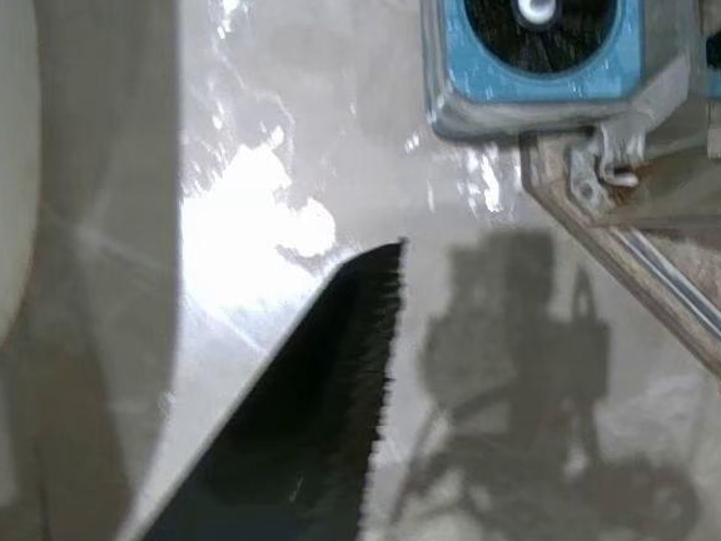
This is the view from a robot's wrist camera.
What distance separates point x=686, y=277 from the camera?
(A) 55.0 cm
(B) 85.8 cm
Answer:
A
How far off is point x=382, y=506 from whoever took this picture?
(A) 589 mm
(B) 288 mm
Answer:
A
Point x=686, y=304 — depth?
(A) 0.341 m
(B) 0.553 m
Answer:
B
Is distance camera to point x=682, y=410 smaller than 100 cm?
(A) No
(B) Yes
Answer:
B
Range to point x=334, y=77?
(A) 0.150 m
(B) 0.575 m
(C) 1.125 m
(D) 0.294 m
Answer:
B
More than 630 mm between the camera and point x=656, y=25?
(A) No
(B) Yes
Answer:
A
